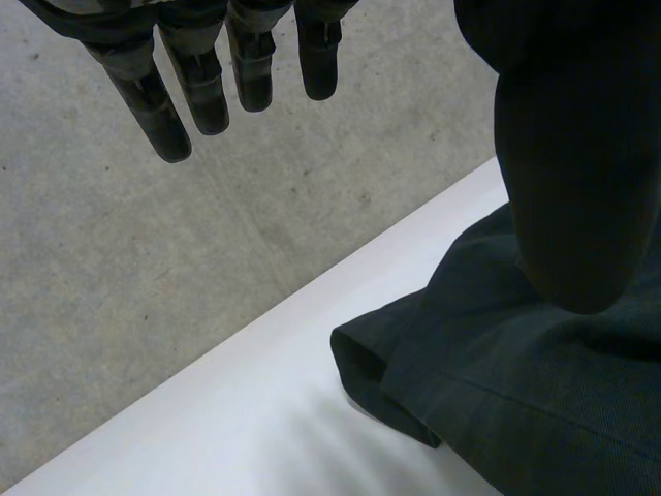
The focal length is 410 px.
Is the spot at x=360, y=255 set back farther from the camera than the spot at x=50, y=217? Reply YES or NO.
YES.
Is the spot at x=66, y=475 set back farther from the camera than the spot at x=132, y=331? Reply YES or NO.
NO.
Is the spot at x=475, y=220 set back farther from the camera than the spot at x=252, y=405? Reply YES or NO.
YES.
